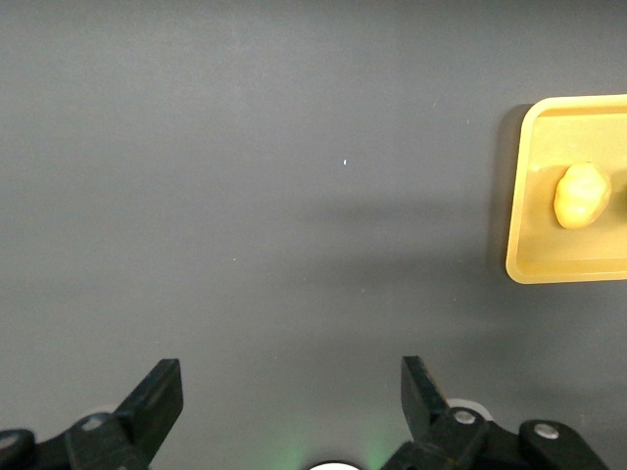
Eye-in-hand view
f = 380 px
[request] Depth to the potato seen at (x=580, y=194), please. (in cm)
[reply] 50.0 cm
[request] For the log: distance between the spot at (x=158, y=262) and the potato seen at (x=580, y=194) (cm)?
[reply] 60.6 cm
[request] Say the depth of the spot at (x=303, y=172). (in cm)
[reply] 54.2 cm
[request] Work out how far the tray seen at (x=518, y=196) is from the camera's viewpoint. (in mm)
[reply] 532 mm
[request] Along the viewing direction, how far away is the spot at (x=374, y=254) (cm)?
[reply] 58.1 cm
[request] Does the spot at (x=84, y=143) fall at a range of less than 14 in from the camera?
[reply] no
